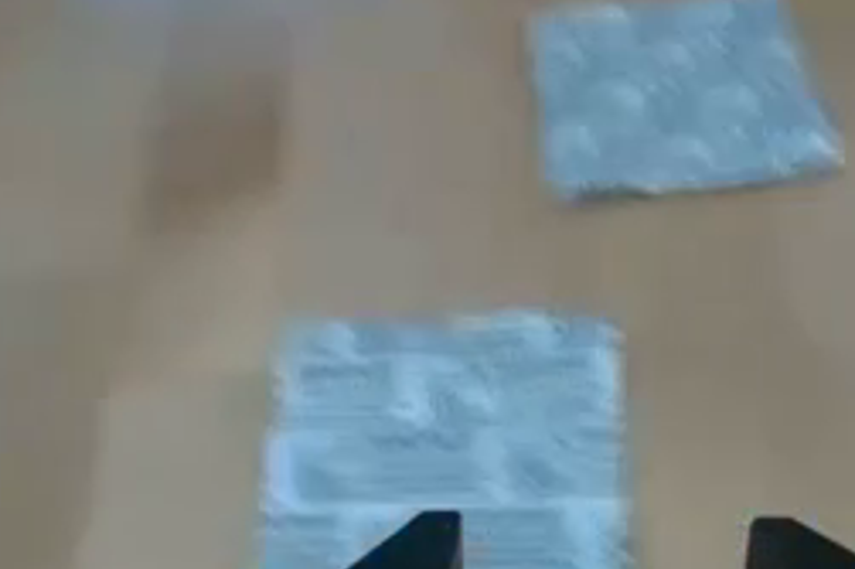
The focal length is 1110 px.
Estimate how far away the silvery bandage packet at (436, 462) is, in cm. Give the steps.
True size ≈ 9.0 cm
Opposite edges: (262, 464), (620, 461)
Size in pixels = sqrt((620 - 262)^2 + (464 - 461)^2) = 358 px
Distance from the camera = focal length * true size / size in pixels = 1110 * 9.0 / 358 = 27.9 cm
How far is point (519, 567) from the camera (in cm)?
25.6
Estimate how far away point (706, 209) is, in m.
0.313
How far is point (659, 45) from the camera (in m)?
0.356
